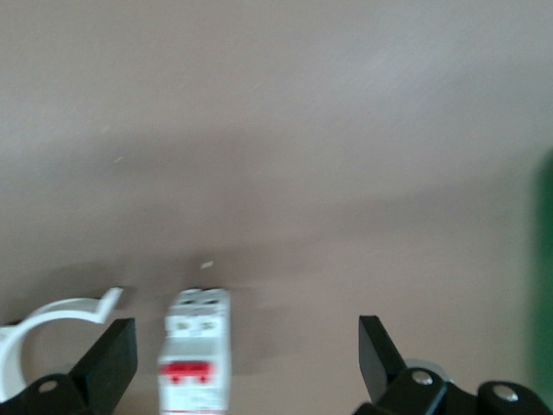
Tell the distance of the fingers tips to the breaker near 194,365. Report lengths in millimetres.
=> 99 mm
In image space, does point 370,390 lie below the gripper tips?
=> yes
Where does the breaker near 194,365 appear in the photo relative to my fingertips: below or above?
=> below
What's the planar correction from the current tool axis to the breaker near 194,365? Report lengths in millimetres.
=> 38 mm left, then 62 mm down
